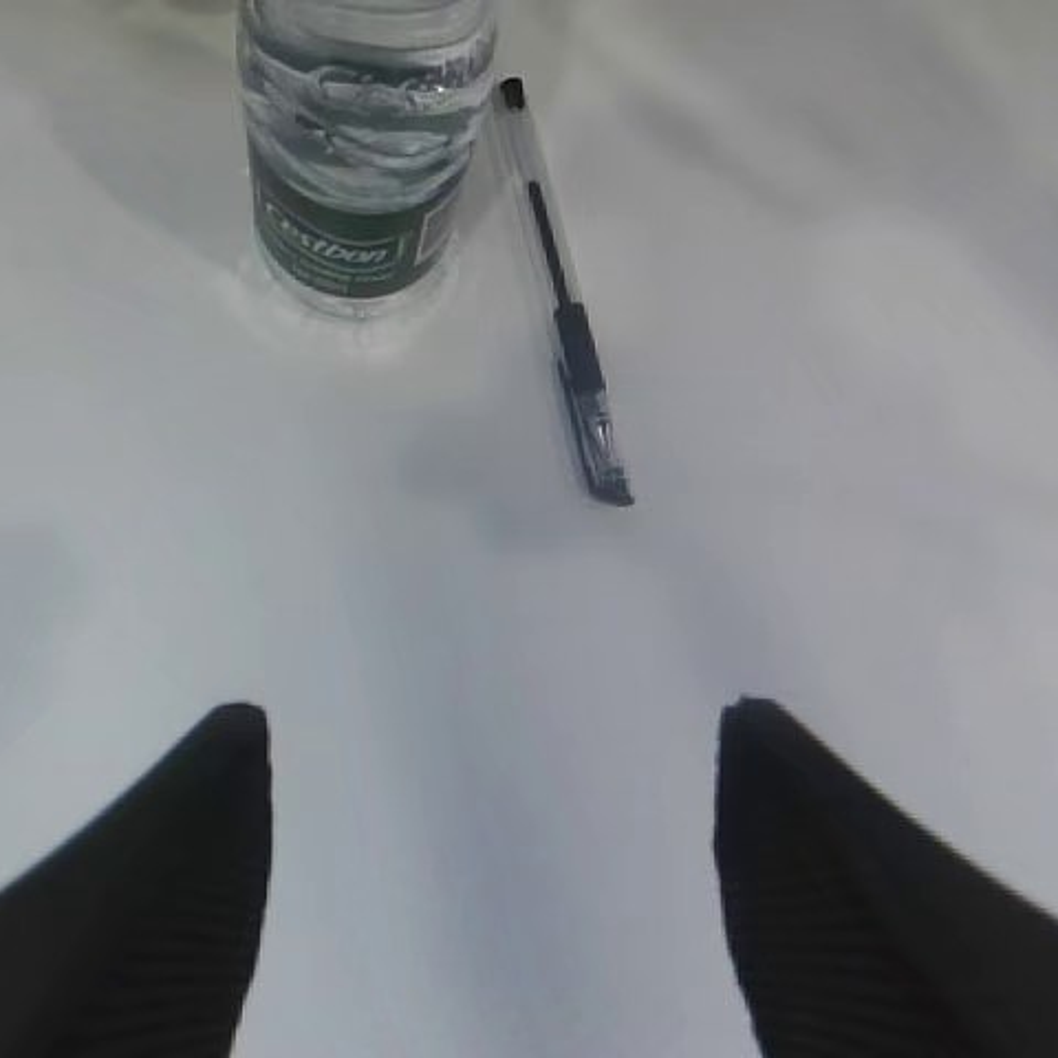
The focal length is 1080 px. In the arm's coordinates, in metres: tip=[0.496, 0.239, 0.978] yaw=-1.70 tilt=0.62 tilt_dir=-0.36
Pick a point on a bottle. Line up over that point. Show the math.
Bottle: at (362, 133)
Spot straight below the gripper: (372, 760)
Gap right in the picture ≈ -0.014 m
Gap up in the picture ≈ 0.138 m
Picture right, in the arm's axes = (cos(yaw), sin(yaw)) = (cos(-1.70), sin(-1.70)) = (-0.129, -0.992)
Picture up, in the arm's axes = (-sin(yaw), cos(yaw)) = (0.992, -0.129)
Move = gap right × picture right + gap up × picture up = -0.014 × (-0.129, -0.992) + 0.138 × (0.992, -0.129) = (0.139, -0.004) m
Target = tip + move = (0.496, 0.239) + (0.139, -0.004) = (0.635, 0.235) m
Distance to move = √(0.139² + (-0.004)²) = 0.139 m
Lined up to begin with (within 0.02 m)? 0.139 ≥ 0.02, so no
